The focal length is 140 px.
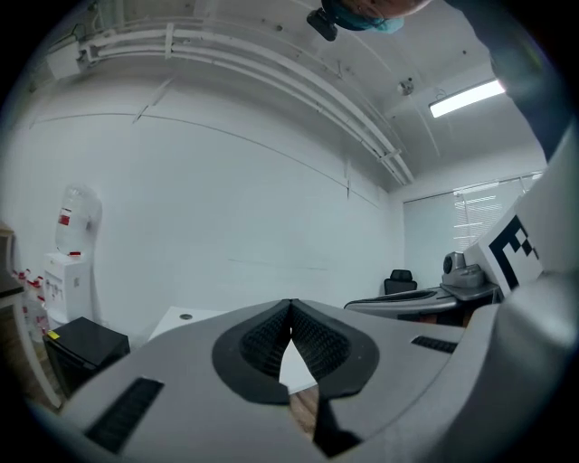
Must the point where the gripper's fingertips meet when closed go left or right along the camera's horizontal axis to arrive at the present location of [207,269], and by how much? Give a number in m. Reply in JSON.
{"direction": "left", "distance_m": 0.596}

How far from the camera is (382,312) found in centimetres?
9.1

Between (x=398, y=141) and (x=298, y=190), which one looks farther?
(x=398, y=141)

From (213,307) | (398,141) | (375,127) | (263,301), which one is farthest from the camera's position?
(398,141)

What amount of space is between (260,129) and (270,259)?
1.28 meters

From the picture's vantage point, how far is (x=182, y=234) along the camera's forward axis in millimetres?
826

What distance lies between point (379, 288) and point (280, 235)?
1843 millimetres

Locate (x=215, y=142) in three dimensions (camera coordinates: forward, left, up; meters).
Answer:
(0.975, 0.634, 0.780)

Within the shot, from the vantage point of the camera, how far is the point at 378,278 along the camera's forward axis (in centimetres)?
184.4

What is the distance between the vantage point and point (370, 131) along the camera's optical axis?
4.353ft

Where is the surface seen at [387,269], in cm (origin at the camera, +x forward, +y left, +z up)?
(201.5, -169.5, -65.0)

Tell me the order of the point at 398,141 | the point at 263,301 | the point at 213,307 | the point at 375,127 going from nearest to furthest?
1. the point at 213,307
2. the point at 263,301
3. the point at 375,127
4. the point at 398,141

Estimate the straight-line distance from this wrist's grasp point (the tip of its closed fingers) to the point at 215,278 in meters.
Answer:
1.00

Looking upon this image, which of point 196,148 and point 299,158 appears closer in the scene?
point 196,148

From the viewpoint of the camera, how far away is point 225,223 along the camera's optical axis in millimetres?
976

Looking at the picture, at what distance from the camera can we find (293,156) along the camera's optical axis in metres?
1.34

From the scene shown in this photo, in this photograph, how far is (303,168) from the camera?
4.522 ft

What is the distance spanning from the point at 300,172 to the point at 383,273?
6.570 feet

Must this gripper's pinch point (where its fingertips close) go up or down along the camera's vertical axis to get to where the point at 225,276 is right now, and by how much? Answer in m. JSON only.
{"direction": "down", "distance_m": 0.274}

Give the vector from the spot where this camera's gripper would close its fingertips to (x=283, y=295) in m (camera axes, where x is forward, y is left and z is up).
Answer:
(1.012, 0.056, -0.494)

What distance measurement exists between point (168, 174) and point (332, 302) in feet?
6.32

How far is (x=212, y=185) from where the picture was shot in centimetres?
94.8

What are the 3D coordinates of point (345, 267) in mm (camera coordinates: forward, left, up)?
(1503, -653, -409)

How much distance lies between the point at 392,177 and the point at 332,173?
5.719 ft

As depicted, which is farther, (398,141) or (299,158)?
(398,141)

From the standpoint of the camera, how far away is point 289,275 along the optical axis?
117.7cm

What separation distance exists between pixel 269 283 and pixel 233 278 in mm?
289
